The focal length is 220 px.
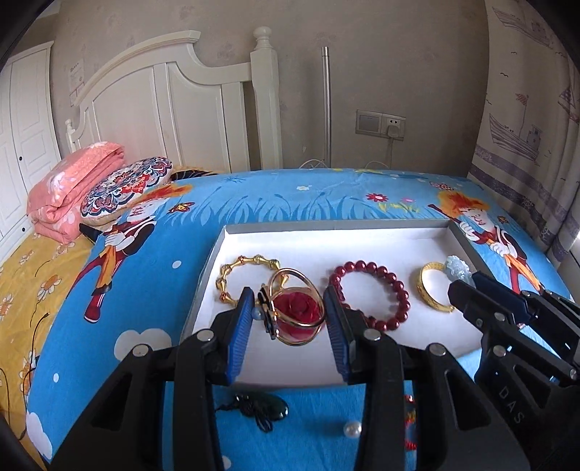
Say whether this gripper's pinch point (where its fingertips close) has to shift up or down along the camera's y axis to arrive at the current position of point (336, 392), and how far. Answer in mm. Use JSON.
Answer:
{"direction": "down", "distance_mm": 80}

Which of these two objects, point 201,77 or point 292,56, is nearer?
point 292,56

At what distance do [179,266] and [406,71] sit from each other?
0.837 meters

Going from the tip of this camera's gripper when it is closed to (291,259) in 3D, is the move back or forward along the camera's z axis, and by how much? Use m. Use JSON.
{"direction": "forward", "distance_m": 0.108}

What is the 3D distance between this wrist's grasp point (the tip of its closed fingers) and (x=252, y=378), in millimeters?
79

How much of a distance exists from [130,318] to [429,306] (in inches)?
12.21

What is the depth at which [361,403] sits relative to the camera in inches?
4.93

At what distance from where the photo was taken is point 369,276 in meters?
0.219

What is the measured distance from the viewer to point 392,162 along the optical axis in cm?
72.9

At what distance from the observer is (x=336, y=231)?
255 mm

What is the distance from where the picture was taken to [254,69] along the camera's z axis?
56.6cm

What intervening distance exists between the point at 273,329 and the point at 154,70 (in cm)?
105.2

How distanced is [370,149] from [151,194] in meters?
0.702

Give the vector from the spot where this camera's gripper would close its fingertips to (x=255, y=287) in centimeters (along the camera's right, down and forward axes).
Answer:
(-3.2, 1.3, 8.3)

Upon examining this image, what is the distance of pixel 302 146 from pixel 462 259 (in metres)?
0.688

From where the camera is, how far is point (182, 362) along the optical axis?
60 mm

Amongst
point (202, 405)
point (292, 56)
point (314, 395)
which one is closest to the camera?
point (202, 405)

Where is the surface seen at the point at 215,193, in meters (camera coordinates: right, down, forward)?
(-0.130, -0.080, 0.378)

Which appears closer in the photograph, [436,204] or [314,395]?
[314,395]

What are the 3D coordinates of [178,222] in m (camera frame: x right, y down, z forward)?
(-0.172, -0.025, 0.317)

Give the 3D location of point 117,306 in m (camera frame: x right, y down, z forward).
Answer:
(-0.201, 0.080, 0.196)

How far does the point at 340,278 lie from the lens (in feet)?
0.691

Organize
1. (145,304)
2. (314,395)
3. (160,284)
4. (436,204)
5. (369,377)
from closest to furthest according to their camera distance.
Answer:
(369,377) < (314,395) < (145,304) < (160,284) < (436,204)

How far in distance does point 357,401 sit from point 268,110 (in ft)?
2.511

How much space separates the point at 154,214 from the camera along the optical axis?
1.114ft

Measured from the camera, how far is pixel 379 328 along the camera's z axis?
0.164 metres

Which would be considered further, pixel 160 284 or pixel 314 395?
pixel 160 284
